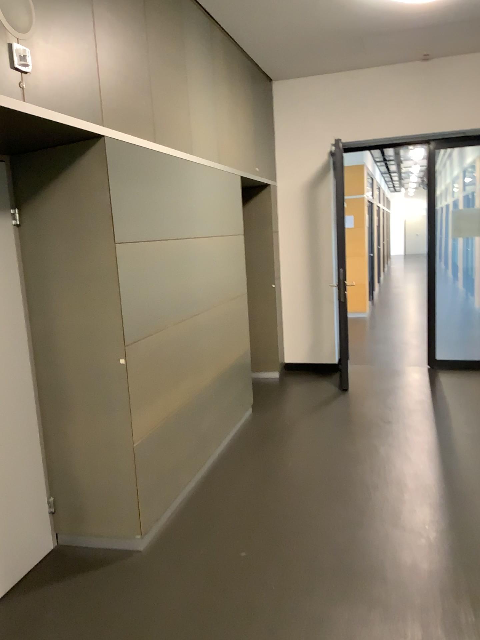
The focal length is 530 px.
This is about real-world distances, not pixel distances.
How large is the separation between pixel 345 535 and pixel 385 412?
74.0 inches

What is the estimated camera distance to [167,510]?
3.11 metres

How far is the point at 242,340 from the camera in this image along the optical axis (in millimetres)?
4754

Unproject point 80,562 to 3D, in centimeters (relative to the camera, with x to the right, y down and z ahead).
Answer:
(-80, 126, 269)

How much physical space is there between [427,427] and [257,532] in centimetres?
189

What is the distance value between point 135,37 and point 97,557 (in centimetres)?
269

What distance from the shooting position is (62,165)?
2.54m

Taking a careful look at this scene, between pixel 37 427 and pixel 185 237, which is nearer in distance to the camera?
pixel 37 427

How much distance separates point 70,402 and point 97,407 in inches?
6.0

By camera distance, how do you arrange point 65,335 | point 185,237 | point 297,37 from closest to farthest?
1. point 65,335
2. point 185,237
3. point 297,37

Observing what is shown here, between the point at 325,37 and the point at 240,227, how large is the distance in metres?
1.68

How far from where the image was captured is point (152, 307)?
292 cm

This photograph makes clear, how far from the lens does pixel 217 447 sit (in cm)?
394

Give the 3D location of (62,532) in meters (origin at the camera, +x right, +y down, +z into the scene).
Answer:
(-0.94, 1.17, 2.86)

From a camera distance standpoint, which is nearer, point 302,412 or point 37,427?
point 37,427

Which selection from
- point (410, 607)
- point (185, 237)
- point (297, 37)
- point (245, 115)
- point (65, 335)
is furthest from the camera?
point (245, 115)

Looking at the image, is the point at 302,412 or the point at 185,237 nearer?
the point at 185,237

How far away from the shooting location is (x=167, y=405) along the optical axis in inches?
121

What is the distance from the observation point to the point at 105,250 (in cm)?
256

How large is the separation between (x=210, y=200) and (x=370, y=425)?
7.10 ft

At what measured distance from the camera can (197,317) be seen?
361 cm

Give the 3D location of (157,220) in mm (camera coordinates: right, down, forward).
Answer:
(-457, -522, 2994)

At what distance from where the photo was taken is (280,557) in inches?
104
